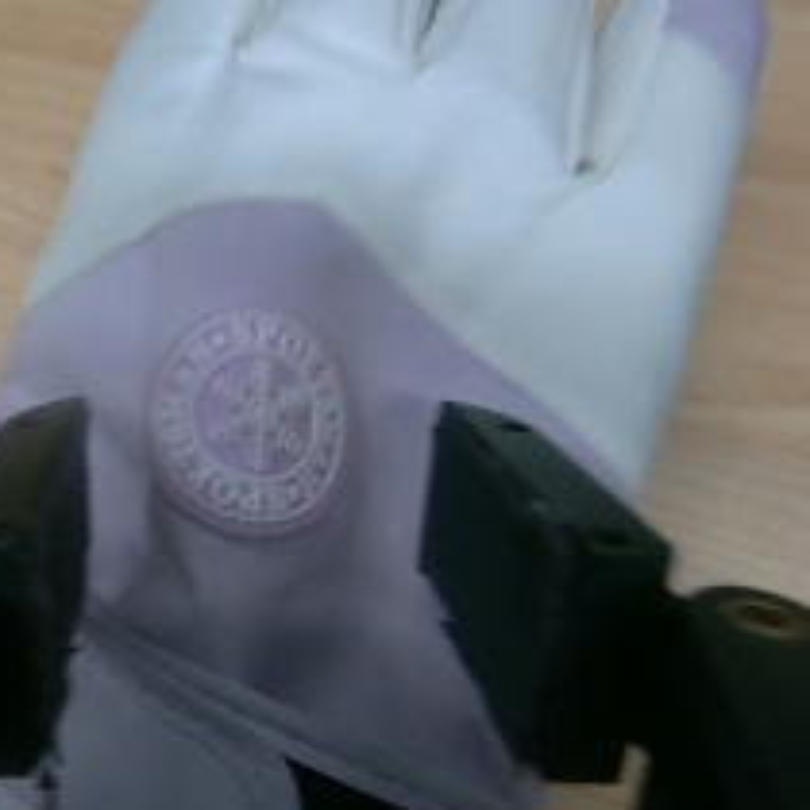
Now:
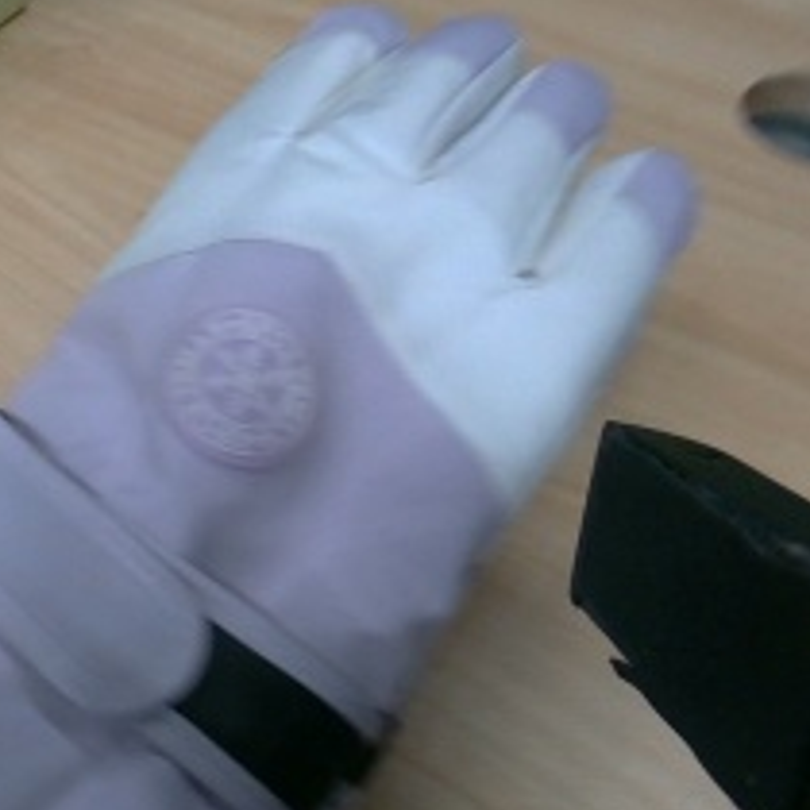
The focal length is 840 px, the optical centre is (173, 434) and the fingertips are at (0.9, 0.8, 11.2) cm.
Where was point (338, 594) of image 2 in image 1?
[422, 678]
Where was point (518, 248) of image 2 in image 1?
[564, 133]
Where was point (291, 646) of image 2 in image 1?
[384, 767]
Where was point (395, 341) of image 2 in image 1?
[434, 302]
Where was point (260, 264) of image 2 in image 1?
[234, 237]
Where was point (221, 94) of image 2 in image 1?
out of view
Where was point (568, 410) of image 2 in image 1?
[676, 342]
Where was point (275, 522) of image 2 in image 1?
[337, 601]
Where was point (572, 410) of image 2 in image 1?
[680, 340]
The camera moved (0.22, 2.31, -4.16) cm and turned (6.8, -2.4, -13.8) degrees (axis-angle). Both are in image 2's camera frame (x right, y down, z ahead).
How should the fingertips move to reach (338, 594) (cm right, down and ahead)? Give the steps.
Match in image 1: (422, 678)
Lens distortion: small
Without the rotation = (422, 678) rotated by (-6.8, 2.4, 13.8) degrees = (391, 855)
Shift in y = 855 − 594 = 261 px
Pixels from centre = 855 − 434 = 421 px
Depth = (focal length × move down − pixels from centre × move ahead) ÷ shift = (840 × 2.31 − 421 × (-4.16)) ÷ 261 = (1940.4 − (-1751.36)) ÷ 261 = 3691.76 ÷ 261 = 14.1 cm
Right of the camera = (x − centre x) × depth ÷ focal length = (338 − 173) × 14.1 ÷ 840 = 2.8 cm
Down from the camera = (y − centre y) × depth ÷ focal length = (594 − 434) × 14.1 ÷ 840 = 2.7 cm
Offset = (right, down, depth) − fingertips = (2.8, 2.7, 14.1) − (0.9, 0.8, 11.2) = (1.9, 1.9, 2.9) cm
Would closing now pinch that exact spot? no
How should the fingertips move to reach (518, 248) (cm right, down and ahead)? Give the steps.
Match in image 1: (564, 133)
Lens distortion: small
Without the rotation = (564, 133) rotated by (-6.8, 2.4, 13.8) degrees = (645, 339)
Shift in x = 645 − 518 = 127 px
Pixels from centre = 645 − 173 = 472 px
Depth = (focal length × move right − pixels from centre × move ahead) ÷ shift = (840 × 0.22 − 472 × (-4.16)) ÷ 127 = (184.8 − (-1963.52)) ÷ 127 = 2148.32 ÷ 127 = 16.9 cm
Right of the camera = (x − centre x) × depth ÷ focal length = (518 − 173) × 16.9 ÷ 840 = 6.9 cm
Down from the camera = (y − centre y) × depth ÷ focal length = (248 − 434) × 16.9 ÷ 840 = -3.7 cm
Offset = (right, down, depth) − fingertips = (6.9, -3.7, 16.9) − (0.9, 0.8, 11.2) = (6.0, -4.5, 5.7) cm
Would closing now pinch that exact spot? no
